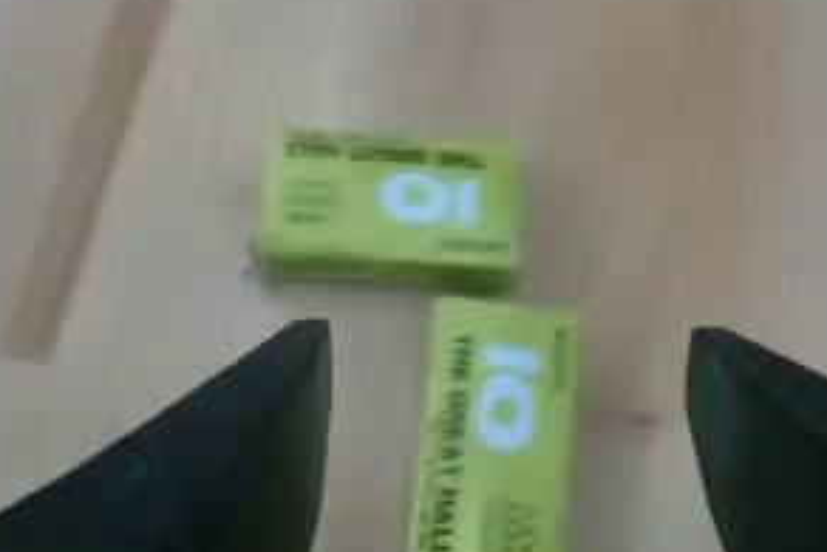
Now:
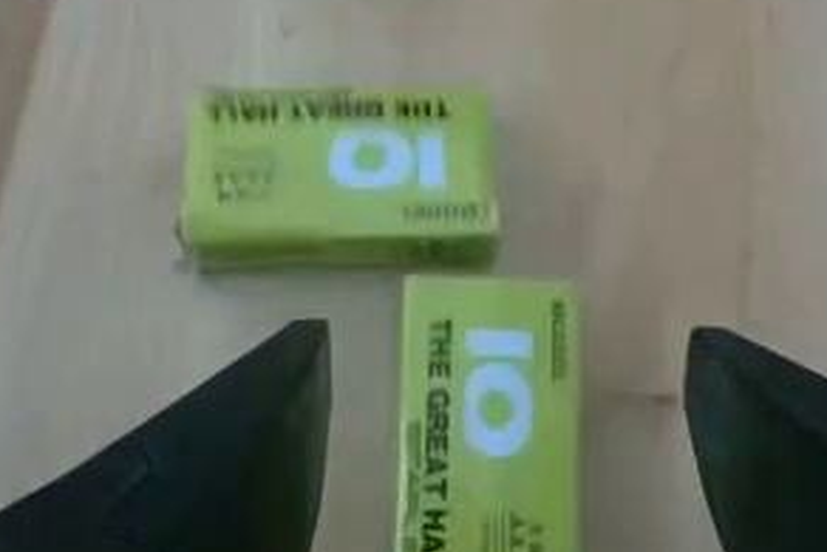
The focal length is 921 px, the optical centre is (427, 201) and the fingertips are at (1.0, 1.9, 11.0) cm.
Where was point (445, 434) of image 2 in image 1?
[460, 428]
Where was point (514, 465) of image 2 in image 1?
[516, 458]
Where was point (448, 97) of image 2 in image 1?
[483, 153]
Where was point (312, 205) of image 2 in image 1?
[366, 232]
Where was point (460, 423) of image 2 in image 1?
[474, 420]
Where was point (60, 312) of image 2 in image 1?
[146, 303]
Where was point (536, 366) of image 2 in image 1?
[540, 380]
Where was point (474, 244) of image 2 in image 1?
[497, 275]
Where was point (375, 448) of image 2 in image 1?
[399, 435]
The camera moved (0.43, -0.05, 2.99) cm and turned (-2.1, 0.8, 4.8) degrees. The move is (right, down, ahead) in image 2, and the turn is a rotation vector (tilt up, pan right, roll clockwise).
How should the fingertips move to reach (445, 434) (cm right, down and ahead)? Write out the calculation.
Match in image 1: (460, 428)
Lens distortion: small
With the camera's turn undone = (460, 428) rotated by (2.1, -0.8, -4.8) degrees = (464, 389)
Parallax in y = 389 - 434 = -45 px
Pixels from centre = 389 - 201 = 188 px
Depth = (focal length * move down - pixels from centre * move ahead) / parallax = (921 * (-0.05) - 188 * 2.99) / (-45) = (-46.05 - 562.12) / (-45) = -608.17 / (-45) = 13.5 cm
Right of the camera = (x - centre x) * depth / focal length = (445 - 427) * 13.5 / 921 = 0.3 cm
Down from the camera = (y - centre y) * depth / focal length = (434 - 201) * 13.5 / 921 = 3.4 cm
Offset = (right, down, depth) - fingertips = (0.3, 3.4, 13.5) - (1.0, 1.9, 11.0) = (-0.7, 1.5, 2.5) cm
Would closing now pinch that exact spot? no
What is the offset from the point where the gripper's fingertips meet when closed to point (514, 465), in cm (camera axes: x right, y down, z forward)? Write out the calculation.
Match in image 1: (516, 458)
Lens distortion: small
With the camera's turn undone = (516, 458) rotated by (2.1, -0.8, -4.8) degrees = (522, 414)
Parallax in y = 414 - 465 = -51 px
Pixels from centre = 414 - 201 = 213 px
Depth = (focal length * move down - pixels from centre * move ahead) / parallax = (921 * (-0.05) - 213 * 2.99) / (-51) = (-46.05 - 636.87) / (-51) = -682.92 / (-51) = 13.4 cm
Right of the camera = (x - centre x) * depth / focal length = (514 - 427) * 13.4 / 921 = 1.3 cm
Down from the camera = (y - centre y) * depth / focal length = (465 - 201) * 13.4 / 921 = 3.8 cm
Offset = (right, down, depth) - fingertips = (1.3, 3.8, 13.4) - (1.0, 1.9, 11.0) = (0.3, 1.9, 2.4) cm
Would closing now pinch that exact spot? no
